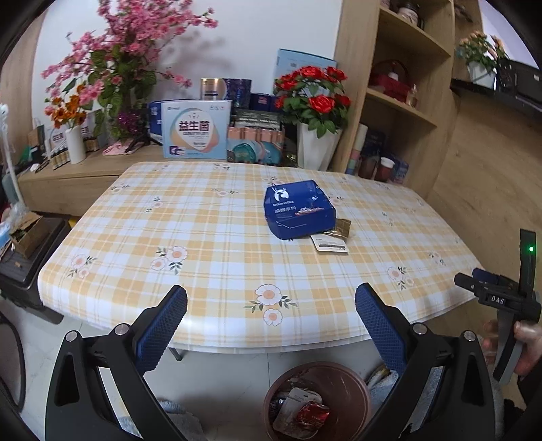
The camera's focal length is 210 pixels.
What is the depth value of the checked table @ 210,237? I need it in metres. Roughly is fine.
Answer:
0.38 metres
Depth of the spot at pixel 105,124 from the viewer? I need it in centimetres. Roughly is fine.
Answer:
72 centimetres
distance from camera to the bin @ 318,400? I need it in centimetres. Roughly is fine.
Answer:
48 centimetres
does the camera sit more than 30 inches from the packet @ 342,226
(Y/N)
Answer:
N
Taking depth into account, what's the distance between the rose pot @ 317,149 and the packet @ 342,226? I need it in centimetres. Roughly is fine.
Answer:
41 centimetres
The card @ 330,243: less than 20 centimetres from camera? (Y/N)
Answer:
N
